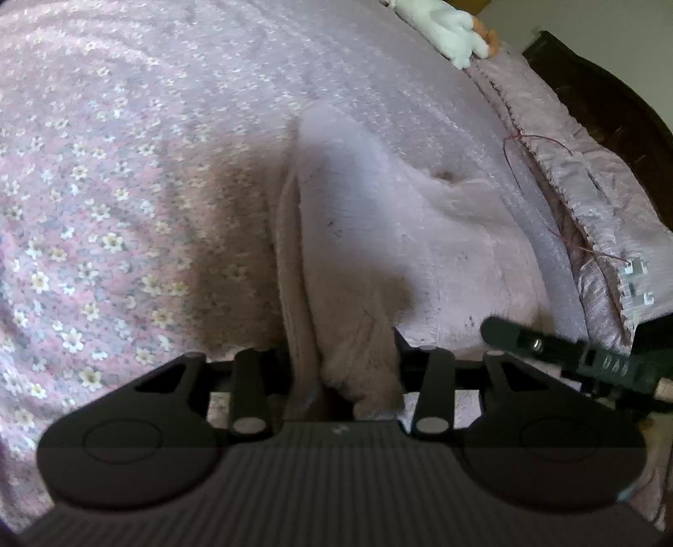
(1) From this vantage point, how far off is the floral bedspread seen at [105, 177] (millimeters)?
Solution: 136
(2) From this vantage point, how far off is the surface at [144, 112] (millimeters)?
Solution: 163
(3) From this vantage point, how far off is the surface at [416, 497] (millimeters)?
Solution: 39
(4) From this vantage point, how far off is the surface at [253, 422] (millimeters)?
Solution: 61
